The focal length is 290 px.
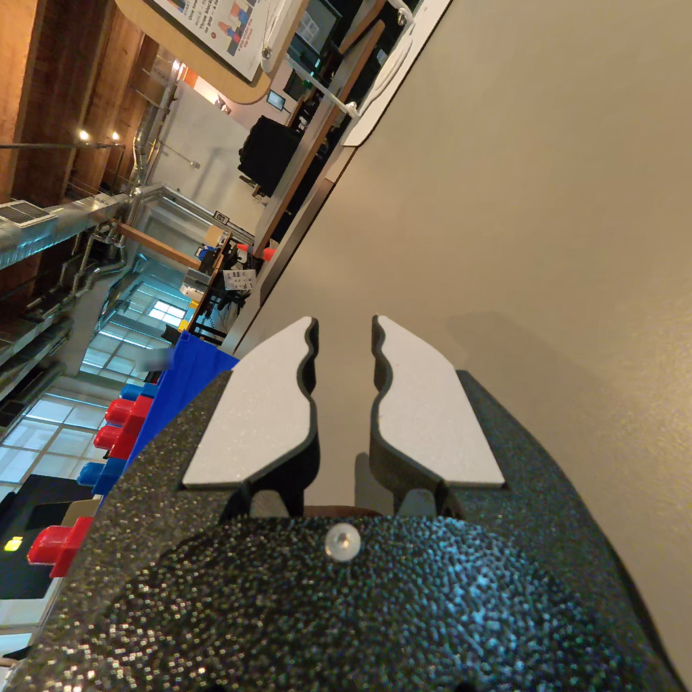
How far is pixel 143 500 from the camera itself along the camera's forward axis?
0.059 meters

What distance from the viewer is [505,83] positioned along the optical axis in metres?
0.199

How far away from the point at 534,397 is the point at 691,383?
3.8 cm

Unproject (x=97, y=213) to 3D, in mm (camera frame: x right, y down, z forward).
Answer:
(-3990, -2118, 4654)

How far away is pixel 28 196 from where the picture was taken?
4.010 meters

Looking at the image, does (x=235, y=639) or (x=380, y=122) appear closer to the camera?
(x=235, y=639)

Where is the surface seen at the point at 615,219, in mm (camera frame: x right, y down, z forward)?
(101, -47, 108)

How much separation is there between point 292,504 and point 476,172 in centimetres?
23.5

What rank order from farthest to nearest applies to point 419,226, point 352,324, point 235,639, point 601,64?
point 352,324
point 419,226
point 601,64
point 235,639

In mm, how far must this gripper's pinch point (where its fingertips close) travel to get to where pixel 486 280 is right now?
74

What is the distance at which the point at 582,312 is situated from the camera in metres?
0.105

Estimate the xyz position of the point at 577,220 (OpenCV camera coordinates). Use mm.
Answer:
(96, -52, 120)

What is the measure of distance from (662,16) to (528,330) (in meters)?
0.148

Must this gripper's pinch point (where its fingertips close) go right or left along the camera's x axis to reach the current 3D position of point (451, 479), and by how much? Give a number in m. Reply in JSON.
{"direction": "right", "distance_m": 0.023}

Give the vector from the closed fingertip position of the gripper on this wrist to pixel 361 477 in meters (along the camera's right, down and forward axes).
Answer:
(0.009, 0.083, 0.019)

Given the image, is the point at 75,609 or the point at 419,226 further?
the point at 419,226

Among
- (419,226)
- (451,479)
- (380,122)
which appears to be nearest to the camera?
(451,479)

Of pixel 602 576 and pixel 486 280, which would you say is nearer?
pixel 602 576

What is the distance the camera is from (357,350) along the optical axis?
8.58 inches

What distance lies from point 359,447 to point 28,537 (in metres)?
6.559

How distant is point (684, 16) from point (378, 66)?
1.785m

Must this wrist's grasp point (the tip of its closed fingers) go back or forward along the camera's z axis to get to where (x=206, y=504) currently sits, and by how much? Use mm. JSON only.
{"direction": "back", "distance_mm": 85}

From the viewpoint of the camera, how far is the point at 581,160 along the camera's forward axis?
12.9cm

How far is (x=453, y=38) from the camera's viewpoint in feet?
1.000

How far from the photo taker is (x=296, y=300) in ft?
1.281

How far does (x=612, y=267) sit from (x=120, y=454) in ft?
1.531

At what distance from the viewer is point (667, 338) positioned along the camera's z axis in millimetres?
84
